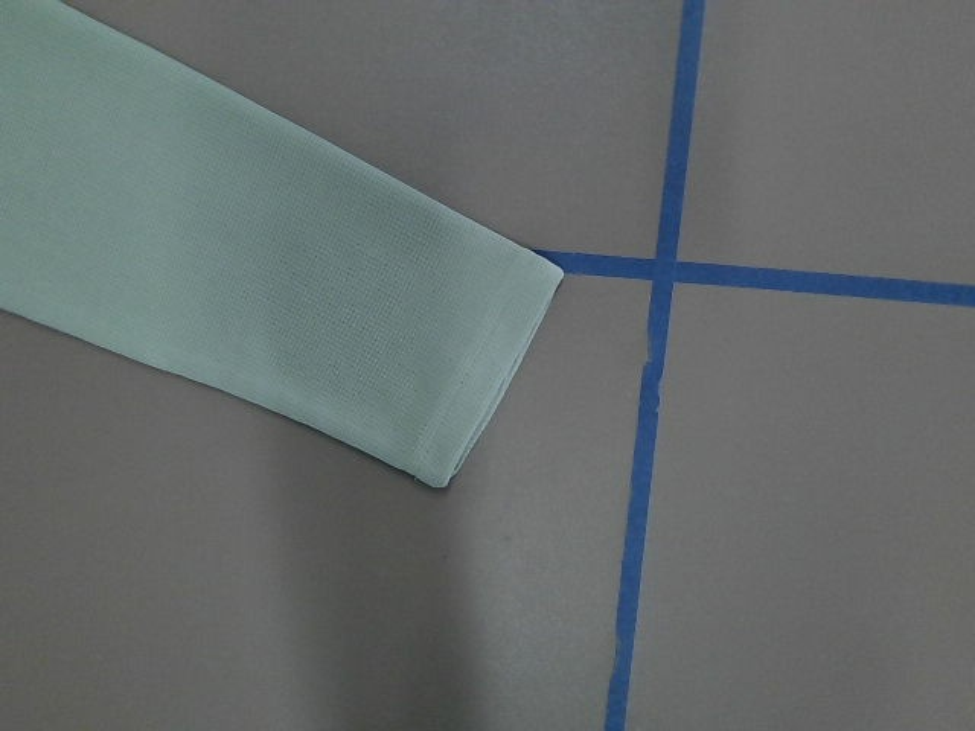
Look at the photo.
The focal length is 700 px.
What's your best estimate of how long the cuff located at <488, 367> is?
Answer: 0.124 metres
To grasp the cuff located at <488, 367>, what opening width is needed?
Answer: 0.025 metres
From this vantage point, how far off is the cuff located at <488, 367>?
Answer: 0.344 metres
